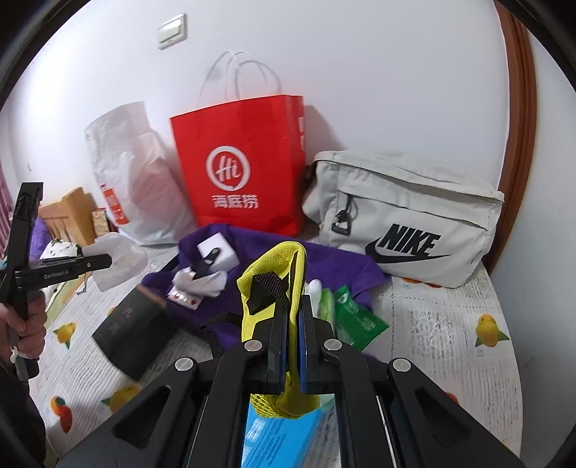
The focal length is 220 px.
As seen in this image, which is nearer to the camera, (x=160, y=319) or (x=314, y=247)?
(x=160, y=319)

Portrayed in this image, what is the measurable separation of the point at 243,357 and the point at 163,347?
274 millimetres

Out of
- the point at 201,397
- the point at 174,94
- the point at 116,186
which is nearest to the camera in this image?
the point at 201,397

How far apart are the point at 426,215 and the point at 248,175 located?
296 millimetres

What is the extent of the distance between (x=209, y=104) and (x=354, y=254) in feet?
1.47

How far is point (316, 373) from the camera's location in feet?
0.22

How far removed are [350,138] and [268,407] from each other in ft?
1.47

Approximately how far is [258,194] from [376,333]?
29.3 centimetres

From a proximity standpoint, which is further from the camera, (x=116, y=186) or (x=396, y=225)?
(x=116, y=186)

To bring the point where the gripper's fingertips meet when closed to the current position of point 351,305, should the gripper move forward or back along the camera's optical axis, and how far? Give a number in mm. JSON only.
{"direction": "forward", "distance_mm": 143}

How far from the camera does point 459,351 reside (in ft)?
0.71

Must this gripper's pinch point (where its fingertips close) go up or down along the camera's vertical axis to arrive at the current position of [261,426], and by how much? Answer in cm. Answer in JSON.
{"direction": "down", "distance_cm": 11.7}

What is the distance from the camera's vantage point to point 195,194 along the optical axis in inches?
16.55

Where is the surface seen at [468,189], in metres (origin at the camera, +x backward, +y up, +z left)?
(-0.253, 0.085, -0.268)

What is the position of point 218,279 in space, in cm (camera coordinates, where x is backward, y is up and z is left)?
(-32.9, -5.5, 11.6)

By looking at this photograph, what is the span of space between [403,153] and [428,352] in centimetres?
32.4

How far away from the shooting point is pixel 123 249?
233 millimetres

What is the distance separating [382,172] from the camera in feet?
0.94

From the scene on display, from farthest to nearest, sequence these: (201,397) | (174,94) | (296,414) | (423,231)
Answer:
(174,94)
(423,231)
(296,414)
(201,397)

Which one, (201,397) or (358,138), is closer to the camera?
(201,397)

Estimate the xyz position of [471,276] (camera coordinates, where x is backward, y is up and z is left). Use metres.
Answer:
(-0.326, -0.062, -0.349)

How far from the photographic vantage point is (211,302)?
32.2 centimetres

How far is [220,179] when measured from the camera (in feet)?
1.25

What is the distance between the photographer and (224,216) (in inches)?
17.01

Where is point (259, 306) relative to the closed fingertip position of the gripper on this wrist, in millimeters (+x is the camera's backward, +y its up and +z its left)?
(-9, -3, 23)

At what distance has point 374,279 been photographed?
306 mm

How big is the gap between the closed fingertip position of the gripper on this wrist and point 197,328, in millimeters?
196
